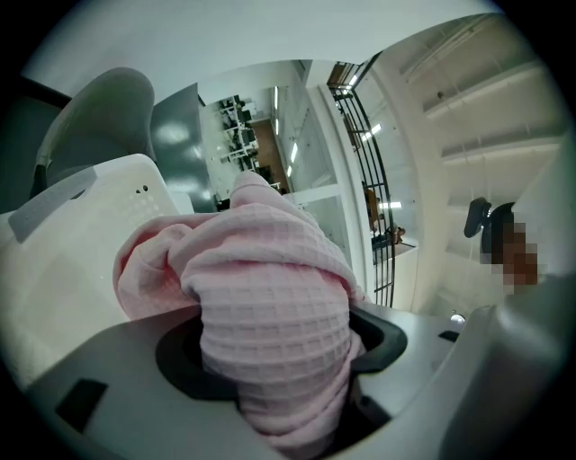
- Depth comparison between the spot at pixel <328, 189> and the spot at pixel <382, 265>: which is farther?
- The spot at pixel <382, 265>.
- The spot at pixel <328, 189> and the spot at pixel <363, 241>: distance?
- ~1.31 metres.
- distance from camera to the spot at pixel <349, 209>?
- ~2.63 metres.
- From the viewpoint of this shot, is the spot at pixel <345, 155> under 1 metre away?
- No.
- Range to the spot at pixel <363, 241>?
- ~2.64 metres.
